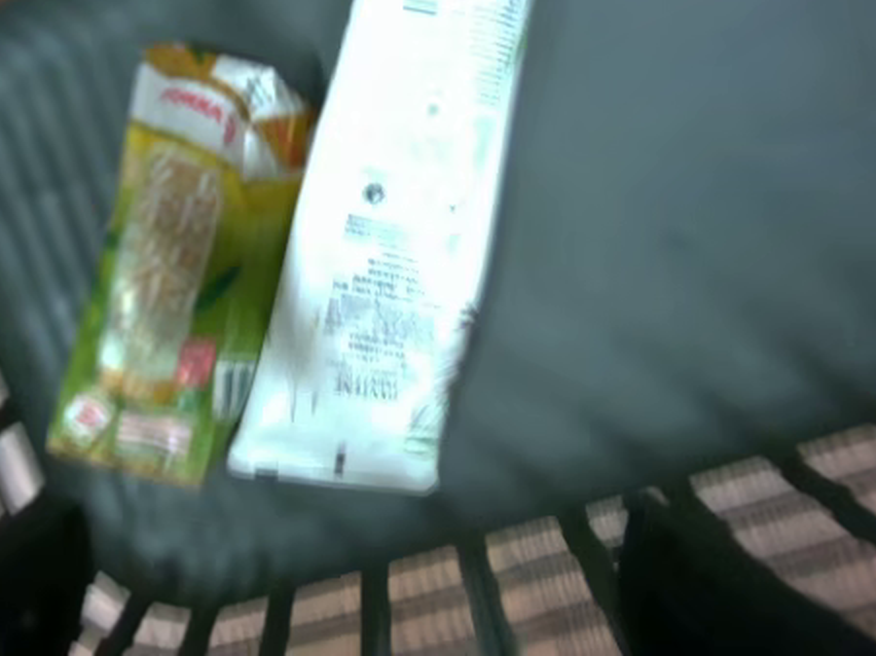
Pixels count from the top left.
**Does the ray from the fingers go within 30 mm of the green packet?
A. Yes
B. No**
B.

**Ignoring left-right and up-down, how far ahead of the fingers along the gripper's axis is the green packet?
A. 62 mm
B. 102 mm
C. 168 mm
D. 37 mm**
B.

